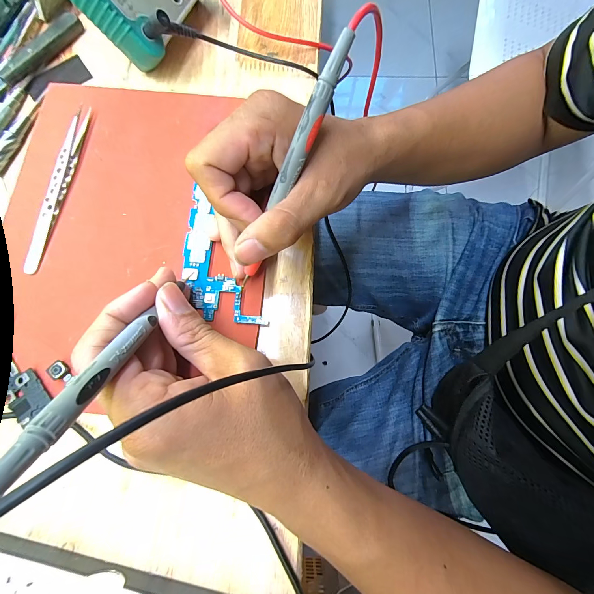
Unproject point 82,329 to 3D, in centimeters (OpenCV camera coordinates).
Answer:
(-14.4, 2.2, 20.2)

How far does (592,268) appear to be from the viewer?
0.234 m

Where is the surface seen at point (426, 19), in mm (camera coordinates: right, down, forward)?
(576, -1233, 1340)

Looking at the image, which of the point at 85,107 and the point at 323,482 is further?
the point at 85,107

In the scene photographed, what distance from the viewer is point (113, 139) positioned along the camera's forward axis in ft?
0.777

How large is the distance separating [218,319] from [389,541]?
152 millimetres

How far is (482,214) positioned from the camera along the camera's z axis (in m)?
0.367

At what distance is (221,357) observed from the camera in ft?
0.478

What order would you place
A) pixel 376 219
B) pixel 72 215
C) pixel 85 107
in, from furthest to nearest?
pixel 376 219
pixel 85 107
pixel 72 215

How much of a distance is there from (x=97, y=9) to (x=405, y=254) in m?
0.340

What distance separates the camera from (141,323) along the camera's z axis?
14.2 centimetres

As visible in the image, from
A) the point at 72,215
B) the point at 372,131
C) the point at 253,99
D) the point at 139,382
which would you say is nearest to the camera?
the point at 139,382

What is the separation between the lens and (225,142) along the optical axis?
5.72 inches

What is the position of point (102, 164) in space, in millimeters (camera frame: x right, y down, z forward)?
(-149, -101, 231)

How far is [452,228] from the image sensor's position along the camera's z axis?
1.143 ft

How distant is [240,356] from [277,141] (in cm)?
10.9

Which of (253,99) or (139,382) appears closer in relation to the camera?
(139,382)

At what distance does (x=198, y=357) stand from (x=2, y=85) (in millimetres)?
296

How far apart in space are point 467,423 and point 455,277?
0.552 feet

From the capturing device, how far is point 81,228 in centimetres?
21.7

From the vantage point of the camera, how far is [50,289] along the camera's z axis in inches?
8.17

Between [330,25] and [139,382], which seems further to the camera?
[330,25]

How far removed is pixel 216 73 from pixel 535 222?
37.8 centimetres
